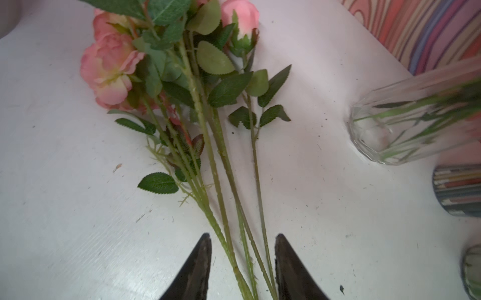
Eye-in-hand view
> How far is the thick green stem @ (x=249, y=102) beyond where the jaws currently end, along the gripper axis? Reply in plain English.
Projected onto the approach axis, the distance from the fingertips to the thick green stem @ (x=249, y=102) comes to 6.3in.
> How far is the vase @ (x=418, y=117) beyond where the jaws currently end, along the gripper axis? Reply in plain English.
Projected onto the approach axis, the distance from the fingertips to the vase @ (x=418, y=117) comes to 5.2in.
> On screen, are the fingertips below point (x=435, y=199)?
Yes.
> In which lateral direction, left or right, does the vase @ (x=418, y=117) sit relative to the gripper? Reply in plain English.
In this image, the vase @ (x=418, y=117) sits on the gripper's right.
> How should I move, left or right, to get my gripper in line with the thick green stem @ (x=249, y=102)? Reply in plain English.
The thick green stem @ (x=249, y=102) is positioned to the gripper's right.
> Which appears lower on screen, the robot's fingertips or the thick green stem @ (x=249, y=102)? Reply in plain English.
The robot's fingertips are lower in the camera image.
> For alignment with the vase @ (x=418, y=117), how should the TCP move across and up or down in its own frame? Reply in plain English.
To center the vase @ (x=418, y=117) on the tool axis, the gripper moves 8.3in to the right and 1.1in up.
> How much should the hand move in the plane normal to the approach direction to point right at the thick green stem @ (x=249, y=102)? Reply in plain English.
To line the gripper up with the thick green stem @ (x=249, y=102) in its own frame, it should move 0.4in to the right and 1.5in up.
